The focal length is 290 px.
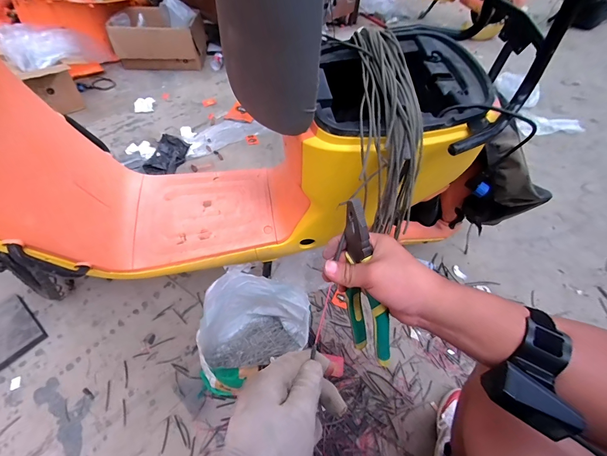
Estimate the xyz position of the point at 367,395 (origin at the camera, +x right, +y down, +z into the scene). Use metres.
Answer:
(0.162, 0.426, 0.741)

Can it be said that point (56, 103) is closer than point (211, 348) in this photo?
No

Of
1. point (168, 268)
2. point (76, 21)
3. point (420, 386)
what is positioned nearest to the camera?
point (168, 268)

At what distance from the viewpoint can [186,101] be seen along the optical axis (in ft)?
5.33

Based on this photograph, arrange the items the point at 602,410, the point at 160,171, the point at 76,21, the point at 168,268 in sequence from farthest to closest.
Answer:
1. the point at 76,21
2. the point at 160,171
3. the point at 168,268
4. the point at 602,410

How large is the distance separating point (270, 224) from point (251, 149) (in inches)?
29.32

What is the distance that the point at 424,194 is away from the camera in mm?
709

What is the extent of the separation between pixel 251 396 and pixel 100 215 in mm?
578

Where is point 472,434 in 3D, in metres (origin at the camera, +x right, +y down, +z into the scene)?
(0.204, 0.249, 0.352)

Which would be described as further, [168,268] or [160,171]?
[160,171]

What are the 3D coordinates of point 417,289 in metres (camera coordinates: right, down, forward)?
(0.109, 0.059, 0.280)

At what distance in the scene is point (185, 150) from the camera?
1295 millimetres

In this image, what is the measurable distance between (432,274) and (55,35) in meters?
1.98

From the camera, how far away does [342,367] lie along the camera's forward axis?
2.533 feet

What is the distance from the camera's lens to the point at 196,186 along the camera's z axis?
782mm

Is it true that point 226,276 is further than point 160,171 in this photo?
No

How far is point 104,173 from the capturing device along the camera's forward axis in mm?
673

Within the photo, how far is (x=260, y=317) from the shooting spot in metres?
0.82

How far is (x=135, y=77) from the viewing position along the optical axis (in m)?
1.77

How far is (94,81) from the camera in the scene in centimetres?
173.1

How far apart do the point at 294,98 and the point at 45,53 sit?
5.531 feet

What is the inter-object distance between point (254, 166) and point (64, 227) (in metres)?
0.80

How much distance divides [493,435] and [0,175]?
2.482 feet
